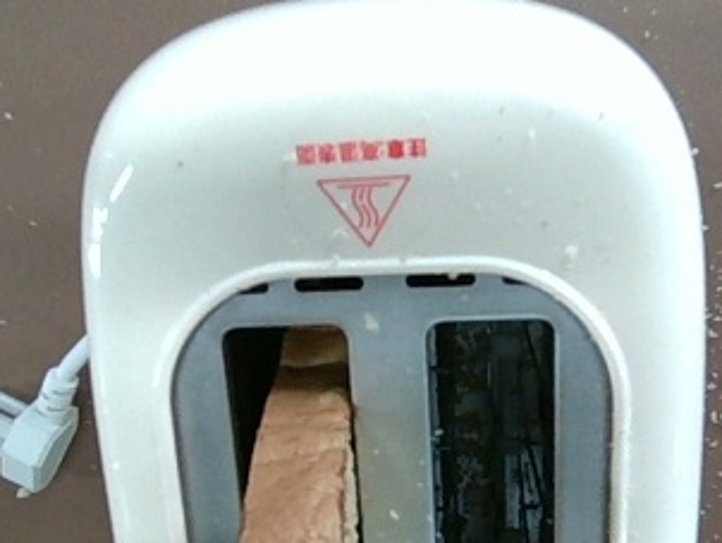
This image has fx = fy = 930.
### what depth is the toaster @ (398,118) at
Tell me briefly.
Somewhere near 17.0 cm.

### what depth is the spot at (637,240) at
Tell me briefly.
Somewhere near 17.2 cm.

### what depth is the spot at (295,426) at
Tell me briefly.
Somewhere near 17.8 cm.

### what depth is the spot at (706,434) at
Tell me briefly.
Somewhere near 34.3 cm.

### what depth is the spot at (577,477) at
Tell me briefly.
Somewhere near 18.5 cm.

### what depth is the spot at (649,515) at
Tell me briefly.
Somewhere near 18.2 cm.

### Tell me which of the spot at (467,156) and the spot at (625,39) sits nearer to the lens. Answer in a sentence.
The spot at (467,156) is closer.

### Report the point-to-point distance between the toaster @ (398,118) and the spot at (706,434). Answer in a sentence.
They're about 23.1 cm apart.

